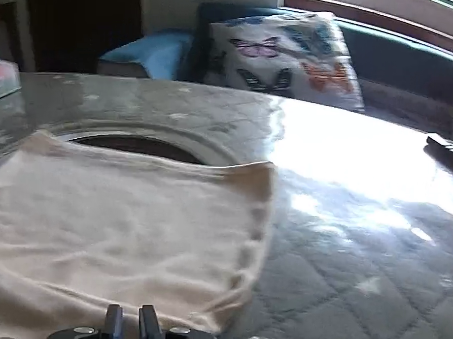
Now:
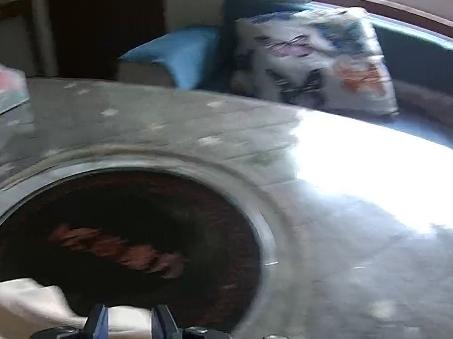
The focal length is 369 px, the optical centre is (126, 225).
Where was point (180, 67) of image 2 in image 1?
[156, 68]
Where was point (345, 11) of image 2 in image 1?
[315, 15]
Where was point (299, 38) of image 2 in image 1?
[270, 40]
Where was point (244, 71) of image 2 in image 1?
[216, 72]
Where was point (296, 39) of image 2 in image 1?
[267, 40]
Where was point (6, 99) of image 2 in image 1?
[1, 87]
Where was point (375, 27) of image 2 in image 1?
[343, 30]
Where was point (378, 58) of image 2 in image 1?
[345, 58]
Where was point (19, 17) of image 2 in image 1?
[1, 22]
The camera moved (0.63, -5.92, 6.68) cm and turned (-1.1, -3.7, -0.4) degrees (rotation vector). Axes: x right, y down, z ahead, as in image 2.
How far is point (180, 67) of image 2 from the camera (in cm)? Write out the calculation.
In image 1: (156, 68)
Lens distortion: too large to triangulate
Depth by eye ≈ 123.5 cm
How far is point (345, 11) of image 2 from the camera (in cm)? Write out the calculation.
In image 1: (315, 15)
Lens distortion: too large to triangulate
Depth by eye ≈ 116.7 cm
